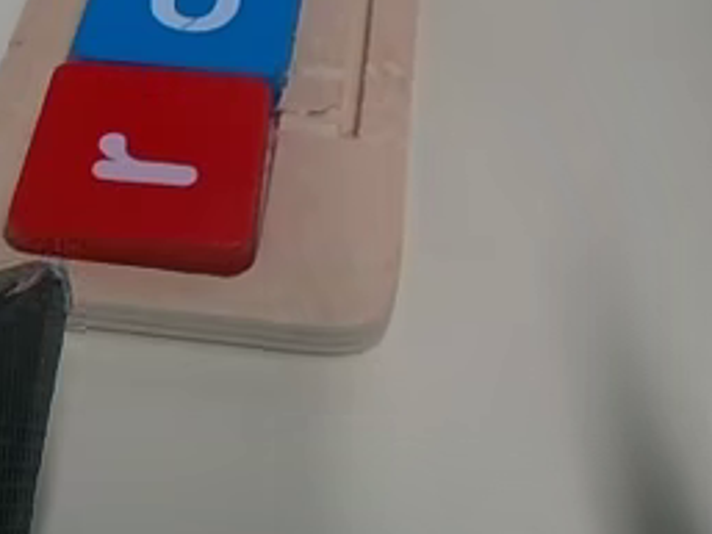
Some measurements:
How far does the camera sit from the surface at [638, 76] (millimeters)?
roughly 187 mm

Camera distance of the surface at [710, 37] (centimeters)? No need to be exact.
roughly 19 cm

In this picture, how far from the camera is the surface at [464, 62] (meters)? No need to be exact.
roughly 0.18 m

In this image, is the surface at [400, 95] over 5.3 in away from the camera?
yes

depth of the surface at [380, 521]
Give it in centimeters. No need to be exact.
roughly 14 cm

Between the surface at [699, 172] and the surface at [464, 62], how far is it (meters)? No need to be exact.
roughly 0.04 m

